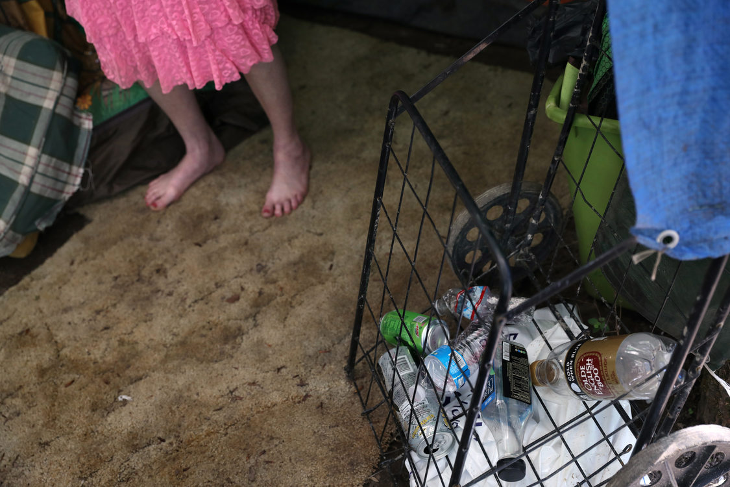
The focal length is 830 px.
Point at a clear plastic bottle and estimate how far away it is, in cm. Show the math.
Location: (606, 367)
Opposite edges: (531, 376), (670, 358)
Span in the image = √((670 - 531)² + (376 - 358)²) = 140 px
Actual span ≈ 21.8 cm
Distance = focal length · actual span / span in the image = 830 · 21.8 / 140 = 129.2 cm
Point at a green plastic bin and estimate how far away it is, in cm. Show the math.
Location: (587, 169)
Opposite edges: (571, 65), (608, 300)
Span in the image = √((608 - 571)² + (300 - 65)²) = 238 px
Actual span ≈ 44.7 cm
Distance = focal length · actual span / span in the image = 830 · 44.7 / 238 = 155.9 cm
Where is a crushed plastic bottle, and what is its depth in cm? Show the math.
Location: (467, 348)
Opposite edges: (433, 382), (524, 299)
Span in the image = √((524 - 433)² + (382 - 299)²) = 123 px
Actual span ≈ 21.9 cm
Distance = focal length · actual span / span in the image = 830 · 21.9 / 123 = 147.8 cm
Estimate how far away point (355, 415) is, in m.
1.682
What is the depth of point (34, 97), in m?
2.000
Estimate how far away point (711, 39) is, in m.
0.989
